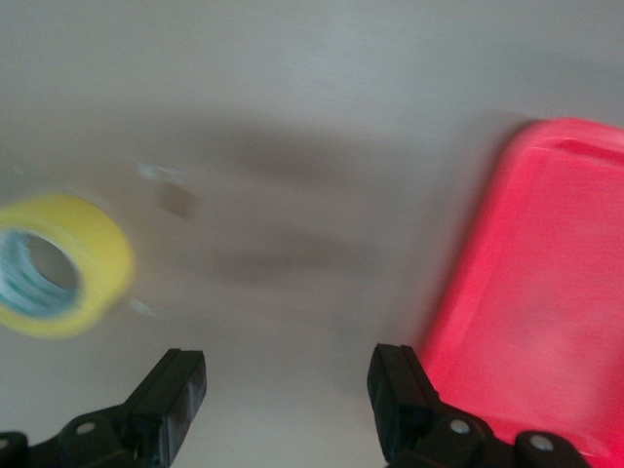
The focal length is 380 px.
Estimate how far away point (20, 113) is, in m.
0.29
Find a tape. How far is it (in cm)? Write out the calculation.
Location: (42, 307)
Edge pixels: (67, 195), (67, 336)
Span in pixels = 336 - 195 = 141 px
Actual span ≈ 11.6 cm
Depth = focal length × actual span / span in pixels = 380 × 11.6 / 141 = 31.3 cm
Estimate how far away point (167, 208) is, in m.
0.32
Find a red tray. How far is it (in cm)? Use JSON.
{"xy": [523, 351], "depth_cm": 35.5}
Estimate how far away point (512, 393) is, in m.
0.37
